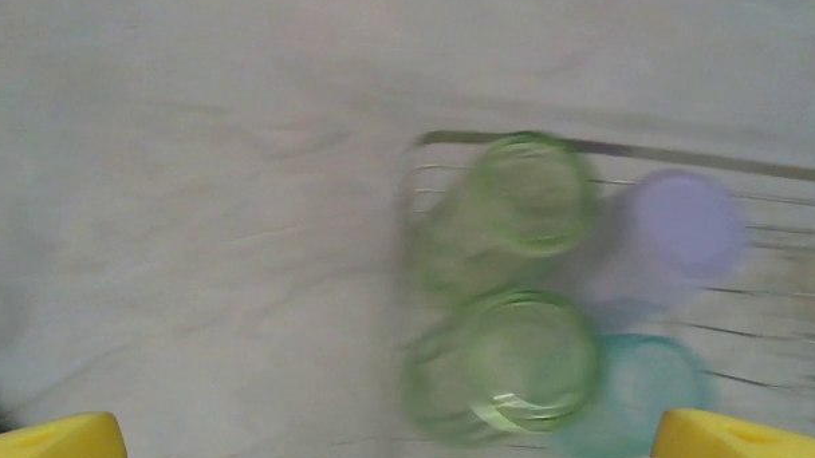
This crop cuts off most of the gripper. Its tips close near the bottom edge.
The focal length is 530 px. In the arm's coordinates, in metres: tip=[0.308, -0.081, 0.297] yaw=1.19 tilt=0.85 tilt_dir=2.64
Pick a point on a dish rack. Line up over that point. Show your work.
Dish rack: at (754, 326)
Where the gripper would land: (333, 450)
Offset right in the picture ≈ 0.326 m
Offset up in the picture ≈ 0.086 m
Picture right, in the arm's axes = (cos(yaw), sin(yaw)) = (cos(1.19), sin(1.19)) = (0.372, 0.928)
Picture up, in the arm's axes = (-sin(yaw), cos(yaw)) = (-0.928, 0.372)
Move = offset right * picture right + offset up * picture up = 0.326 * (0.372, 0.928) + 0.086 * (-0.928, 0.372) = (0.041, 0.335) m
New position = tip + move = (0.308, -0.081) + (0.041, 0.335) = (0.349, 0.254) m
Distance to move = sqrt(0.041^2 + 0.335^2) = 0.337 m
Already lined up (within 0.02 m)? 0.337 >= 0.02, so no
